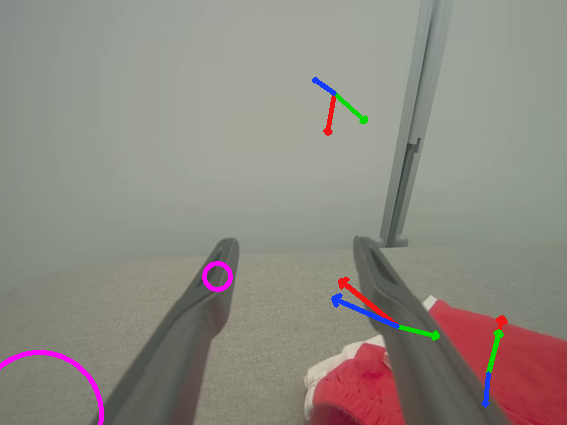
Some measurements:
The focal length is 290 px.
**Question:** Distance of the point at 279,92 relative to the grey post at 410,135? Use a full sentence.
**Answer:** The grey post at 410,135 and the point at 279,92 sit about 33.3 cm from each other.

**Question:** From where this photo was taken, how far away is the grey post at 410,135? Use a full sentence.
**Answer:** From the viewpoint of this photo, the grey post at 410,135 is 69.4 cm away.

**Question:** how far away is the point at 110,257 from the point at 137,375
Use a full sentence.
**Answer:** The vector from the point at 137,375 to the point at 110,257 has a length of 73.1 cm.

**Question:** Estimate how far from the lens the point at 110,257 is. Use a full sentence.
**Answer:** The point at 110,257 is at a depth of 68.3 cm.

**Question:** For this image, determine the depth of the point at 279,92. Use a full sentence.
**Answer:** The image puts the point at 279,92 at a depth of 61.5 cm.

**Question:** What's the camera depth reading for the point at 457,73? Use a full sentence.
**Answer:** From where the picture was taken, the point at 457,73 is about 64.9 cm away.

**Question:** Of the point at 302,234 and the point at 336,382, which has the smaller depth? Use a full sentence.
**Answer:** The nearer to the camera, of the point at 302,234 and the point at 336,382, is the point at 336,382.

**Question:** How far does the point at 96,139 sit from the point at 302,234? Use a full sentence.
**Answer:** The 3D distance between the point at 302,234 and the point at 96,139 comes to 48.7 cm.

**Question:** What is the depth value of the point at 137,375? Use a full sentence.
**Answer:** In camera coordinates, the point at 137,375 has a depth of 5.7 cm.

